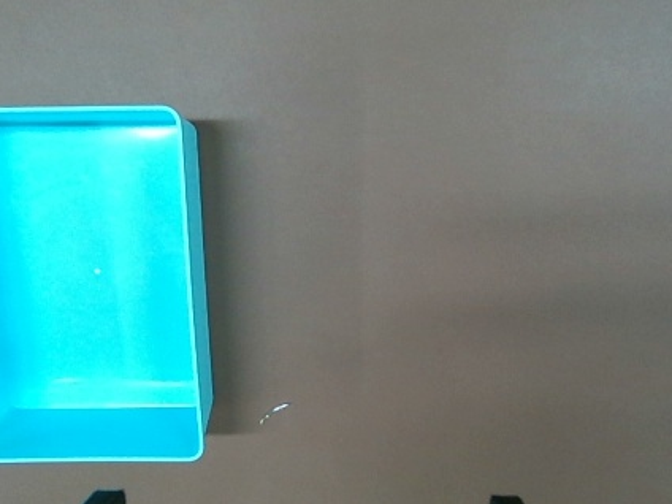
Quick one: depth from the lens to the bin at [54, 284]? 0.639 meters
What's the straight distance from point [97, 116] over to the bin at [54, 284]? 0.189 meters
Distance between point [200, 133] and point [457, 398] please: 0.387 meters
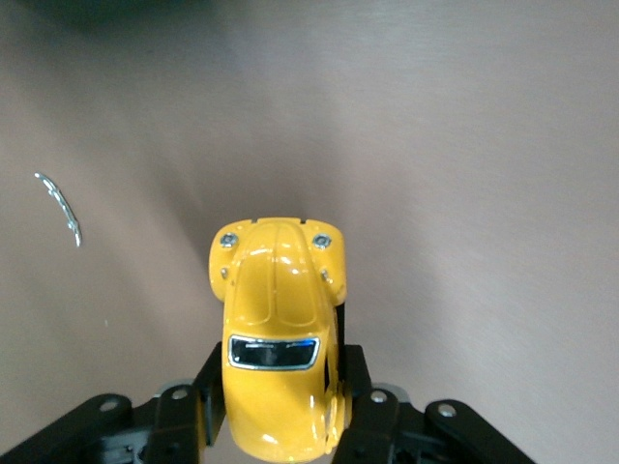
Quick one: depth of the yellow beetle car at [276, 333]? 0.122 meters
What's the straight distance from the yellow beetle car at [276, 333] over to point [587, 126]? 0.162 meters
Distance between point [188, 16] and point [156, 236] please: 0.108 meters
